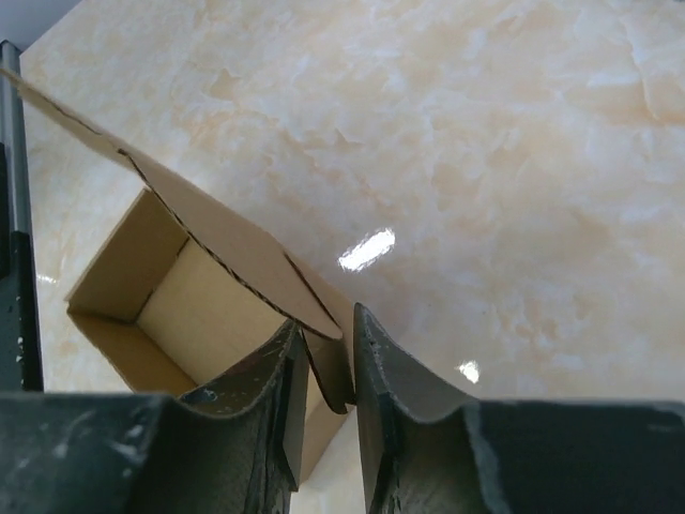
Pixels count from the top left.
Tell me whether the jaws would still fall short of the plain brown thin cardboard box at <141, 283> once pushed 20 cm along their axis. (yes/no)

no

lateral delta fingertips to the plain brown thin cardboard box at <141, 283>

14.1 cm left

